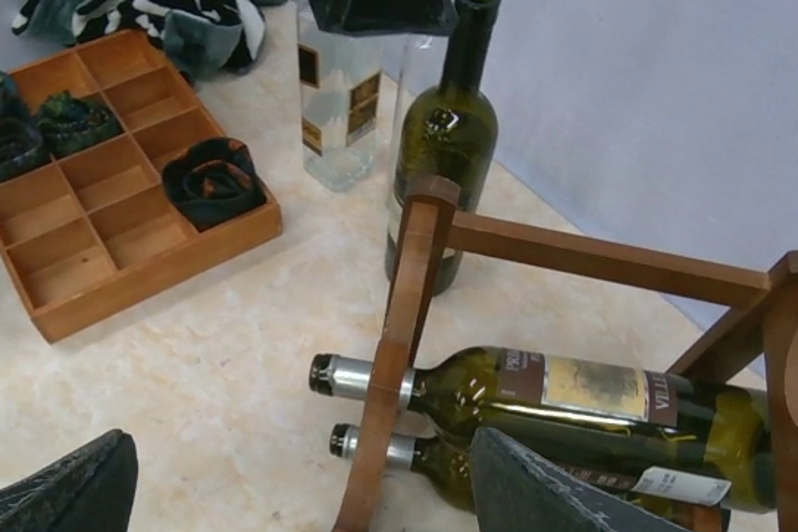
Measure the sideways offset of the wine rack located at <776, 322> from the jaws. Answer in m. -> right: 0.249 m
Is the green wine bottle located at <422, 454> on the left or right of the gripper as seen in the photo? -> right
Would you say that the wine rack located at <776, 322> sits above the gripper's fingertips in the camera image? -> yes
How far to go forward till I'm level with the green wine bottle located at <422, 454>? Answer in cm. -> around 18.0 cm
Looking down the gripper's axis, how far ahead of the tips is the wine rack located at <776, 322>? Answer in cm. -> around 15.1 cm
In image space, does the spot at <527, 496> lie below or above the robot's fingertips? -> below
